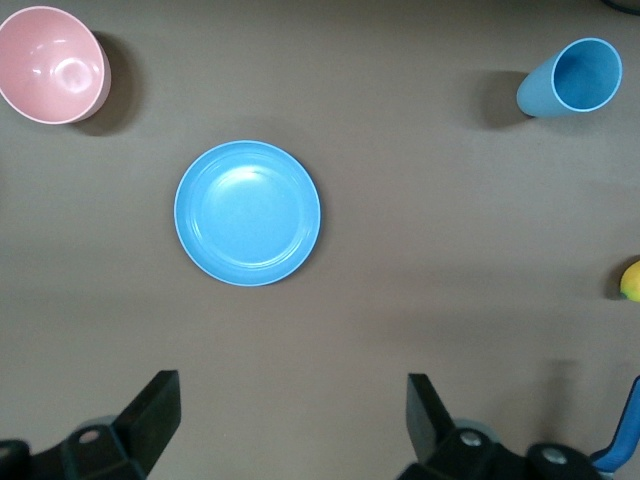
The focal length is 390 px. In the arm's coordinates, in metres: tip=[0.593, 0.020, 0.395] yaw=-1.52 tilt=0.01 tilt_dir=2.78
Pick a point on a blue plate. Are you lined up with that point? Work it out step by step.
Blue plate: at (247, 202)
Going straight down, the gripper lands at: (313, 250)
Offset right in the image ≈ -0.090 m
Offset up in the image ≈ 0.069 m
Image right, in the arm's axes = (cos(yaw), sin(yaw)) = (cos(-1.52), sin(-1.52)) = (0.051, -0.999)
Image up, in the arm's axes = (-sin(yaw), cos(yaw)) = (0.999, 0.051)
Move = offset right × image right + offset up × image up = -0.090 × (0.051, -0.999) + 0.069 × (0.999, 0.051) = (0.064, 0.093) m
Target = tip + move = (0.593, 0.020) + (0.064, 0.093) = (0.657, 0.113) m
Distance to move = √(0.064² + 0.093²) = 0.113 m
Lined up (within 0.02 m)? 0.113 ≥ 0.02, so no
